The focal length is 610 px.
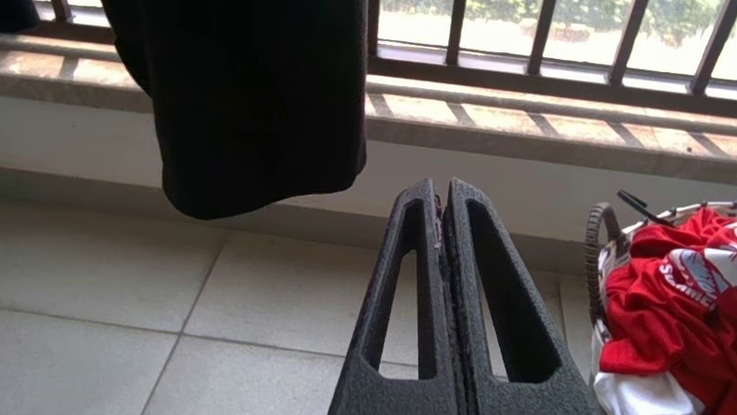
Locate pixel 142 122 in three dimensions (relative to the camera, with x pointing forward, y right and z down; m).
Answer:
(0.990, -0.359, -0.135)

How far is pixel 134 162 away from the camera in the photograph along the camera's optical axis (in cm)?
104.2

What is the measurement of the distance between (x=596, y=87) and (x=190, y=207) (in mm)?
722

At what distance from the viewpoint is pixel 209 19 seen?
0.337 m

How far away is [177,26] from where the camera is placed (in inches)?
13.34

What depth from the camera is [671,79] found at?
3.102 ft

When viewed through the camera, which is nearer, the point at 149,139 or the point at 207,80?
the point at 207,80

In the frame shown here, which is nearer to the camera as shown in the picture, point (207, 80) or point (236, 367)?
point (207, 80)

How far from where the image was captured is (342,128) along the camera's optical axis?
1.269ft

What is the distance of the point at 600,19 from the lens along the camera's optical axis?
0.926m

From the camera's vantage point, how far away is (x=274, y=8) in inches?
13.27

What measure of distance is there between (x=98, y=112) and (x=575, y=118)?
748mm

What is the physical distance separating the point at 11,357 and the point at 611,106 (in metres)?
0.959

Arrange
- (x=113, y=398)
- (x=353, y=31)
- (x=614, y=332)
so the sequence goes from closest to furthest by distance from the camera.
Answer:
(x=353, y=31) < (x=614, y=332) < (x=113, y=398)

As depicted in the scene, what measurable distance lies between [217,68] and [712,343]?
16.91 inches

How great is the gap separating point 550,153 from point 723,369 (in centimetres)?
47.8

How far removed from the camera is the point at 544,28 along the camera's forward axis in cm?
90.1

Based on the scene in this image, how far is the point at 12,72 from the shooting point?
965mm

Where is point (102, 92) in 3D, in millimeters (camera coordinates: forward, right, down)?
(957, -408, -177)

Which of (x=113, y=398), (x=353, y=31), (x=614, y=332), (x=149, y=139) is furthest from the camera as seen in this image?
(x=149, y=139)

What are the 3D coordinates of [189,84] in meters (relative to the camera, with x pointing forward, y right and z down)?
(0.356, -0.102, -0.070)

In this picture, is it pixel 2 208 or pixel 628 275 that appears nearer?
pixel 628 275

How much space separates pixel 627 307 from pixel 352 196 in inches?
22.08
